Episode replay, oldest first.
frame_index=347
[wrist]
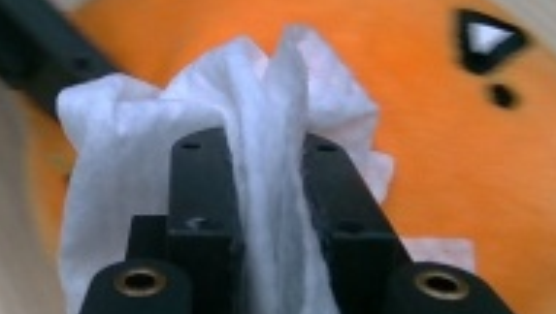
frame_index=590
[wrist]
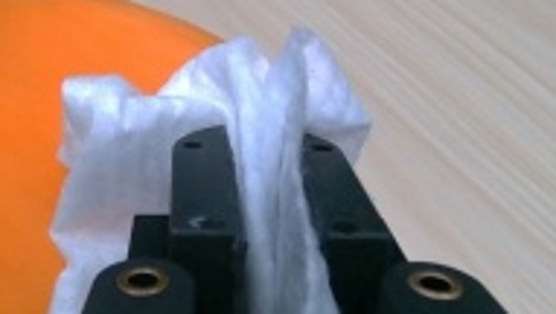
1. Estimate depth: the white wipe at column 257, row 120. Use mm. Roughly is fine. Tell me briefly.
103 mm or so.
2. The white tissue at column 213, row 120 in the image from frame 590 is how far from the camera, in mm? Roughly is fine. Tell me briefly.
I'd say 104 mm.
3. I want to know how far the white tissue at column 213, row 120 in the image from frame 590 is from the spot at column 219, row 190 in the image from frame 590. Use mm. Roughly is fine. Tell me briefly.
That's roughly 24 mm.
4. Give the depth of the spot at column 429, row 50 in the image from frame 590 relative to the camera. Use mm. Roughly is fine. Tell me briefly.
The depth is 314 mm.
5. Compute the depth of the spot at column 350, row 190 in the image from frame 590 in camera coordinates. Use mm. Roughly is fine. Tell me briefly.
It's roughly 89 mm from the lens.
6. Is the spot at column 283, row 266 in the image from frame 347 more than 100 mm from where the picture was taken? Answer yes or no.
no
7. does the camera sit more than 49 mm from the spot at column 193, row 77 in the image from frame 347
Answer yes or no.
yes
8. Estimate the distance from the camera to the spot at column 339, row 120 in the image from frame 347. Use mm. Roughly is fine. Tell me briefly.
104 mm or so.
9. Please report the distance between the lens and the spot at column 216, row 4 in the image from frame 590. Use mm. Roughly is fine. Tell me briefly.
I'd say 311 mm.
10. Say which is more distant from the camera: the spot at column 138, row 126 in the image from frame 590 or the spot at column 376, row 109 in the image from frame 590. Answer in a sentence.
The spot at column 376, row 109 in the image from frame 590, it's more distant.
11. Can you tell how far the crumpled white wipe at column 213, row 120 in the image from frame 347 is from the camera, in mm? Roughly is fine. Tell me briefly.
The depth is 102 mm.
